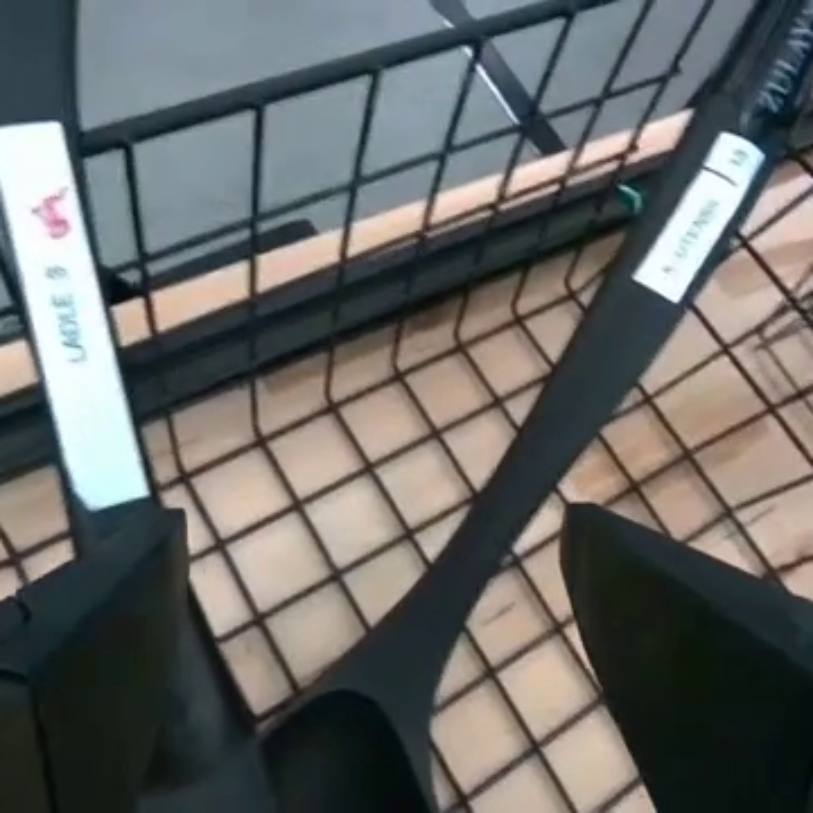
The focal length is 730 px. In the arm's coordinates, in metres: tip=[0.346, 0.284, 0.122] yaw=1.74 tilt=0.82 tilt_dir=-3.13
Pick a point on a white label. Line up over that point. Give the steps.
White label: pixel (62, 339)
Where the gripper would land: (286, 658)
Gap right in the image ≈ -0.054 m
Gap up in the image ≈ 0.038 m
Image right, in the arm's axes = (cos(yaw), sin(yaw)) = (cos(1.74), sin(1.74)) = (-0.168, 0.986)
Image up, in the arm's axes = (-sin(yaw), cos(yaw)) = (-0.986, -0.168)
Move = gap right · image right + gap up · image up = -0.054 · (-0.168, 0.986) + 0.038 · (-0.986, -0.168) = (-0.028, -0.060) m
Goal = tip + move = (0.346, 0.284) + (-0.028, -0.060) = (0.318, 0.224) m
Length of the move = √((-0.028)² + (-0.060)²) = 0.066 m
Lined up before the move (within 0.02 m)? 0.066 ≥ 0.02, so no
